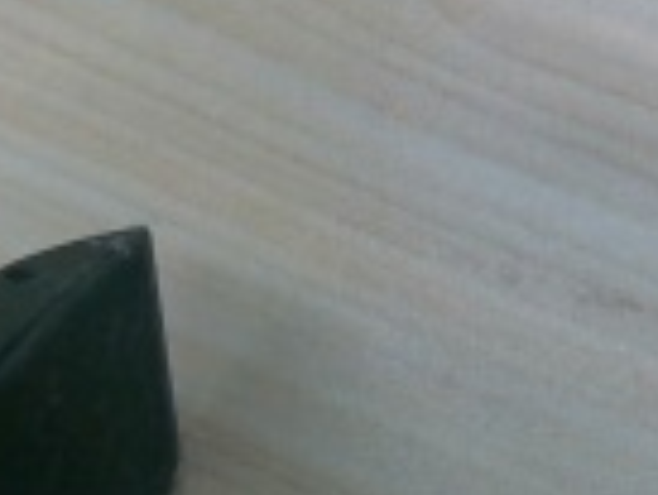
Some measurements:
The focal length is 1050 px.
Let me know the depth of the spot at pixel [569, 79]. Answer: 4.3 in
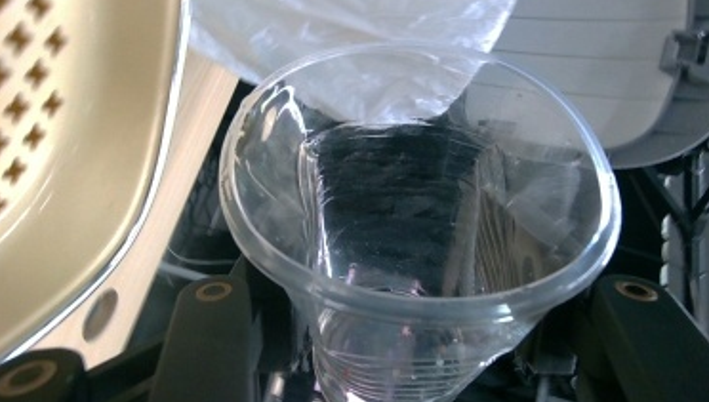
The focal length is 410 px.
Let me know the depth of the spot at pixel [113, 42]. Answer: 5.1 in
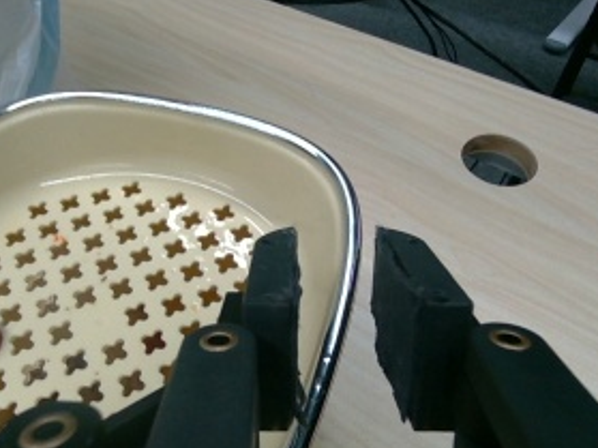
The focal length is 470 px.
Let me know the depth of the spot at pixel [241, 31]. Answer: 16.5 in
